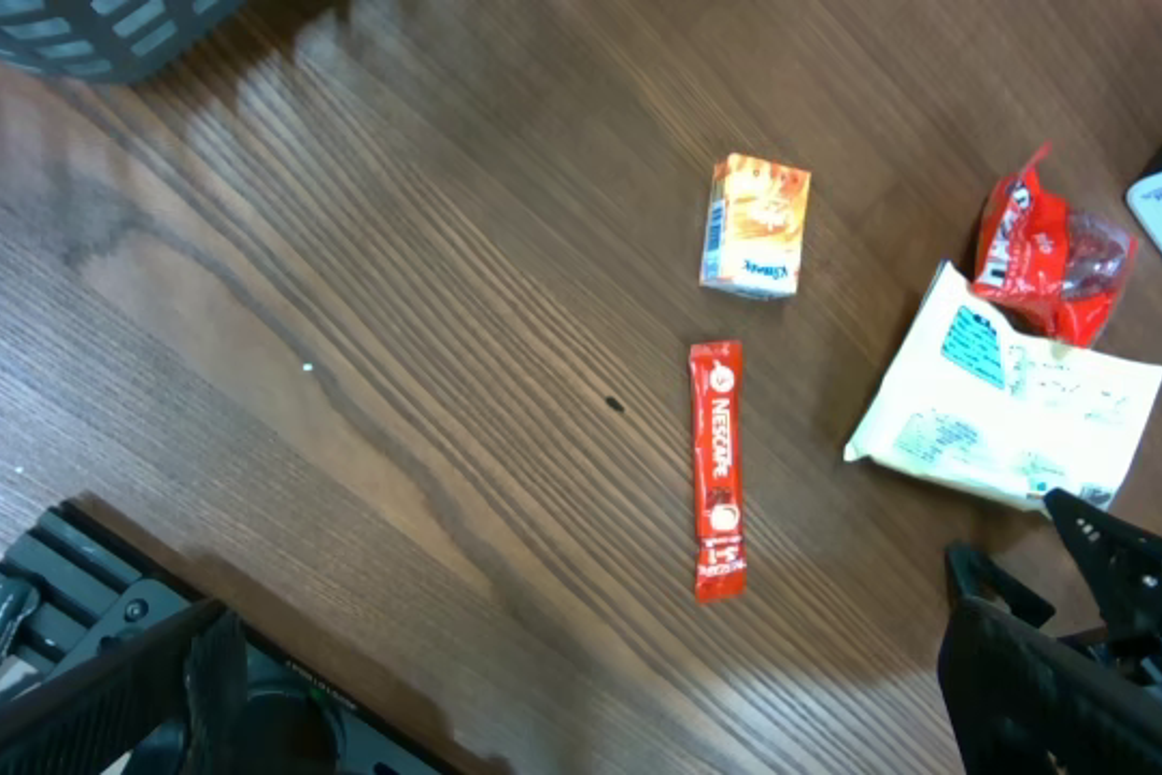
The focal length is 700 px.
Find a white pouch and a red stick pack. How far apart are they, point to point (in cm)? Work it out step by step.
White pouch: at (1005, 418), depth ≈ 44.2 cm
Red stick pack: at (717, 358), depth ≈ 41.3 cm
Gap across the image ≈ 19.3 cm
Depth gap = 44.2 - 41.3 = 2.9 cm
Straight-line distance = √(gap across the image² + depth gap²) = √(19.3² + 2.9²) = 19.5 cm
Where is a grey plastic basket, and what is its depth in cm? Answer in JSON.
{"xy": [106, 41], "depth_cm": 27.0}
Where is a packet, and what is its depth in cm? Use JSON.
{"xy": [1057, 255], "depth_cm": 44.4}
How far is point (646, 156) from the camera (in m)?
0.405
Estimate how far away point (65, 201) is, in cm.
32.3
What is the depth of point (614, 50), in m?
0.397
